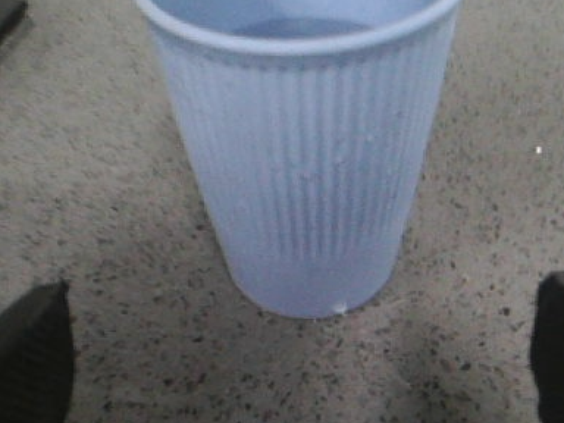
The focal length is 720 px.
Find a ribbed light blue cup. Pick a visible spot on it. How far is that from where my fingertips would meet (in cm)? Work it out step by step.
Where the fingertips would meet: pixel (313, 329), depth ≈ 11.7 cm
Ribbed light blue cup: pixel (301, 13), depth ≈ 21.1 cm
Ahead = object depth - fingertip depth = 21.1 - 11.7 = 9.4 cm
Right of the fingertips ≈ -0.3 cm
Down from the fingertips ≈ -6.7 cm
Total distance = sqrt(ahead^2 + right^2 + down^2) = sqrt(9.4^2 + (-0.3)^2 + (-6.7)^2) = 11.5 cm
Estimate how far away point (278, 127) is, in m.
0.160
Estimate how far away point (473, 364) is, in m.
0.209
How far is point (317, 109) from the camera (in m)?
0.156
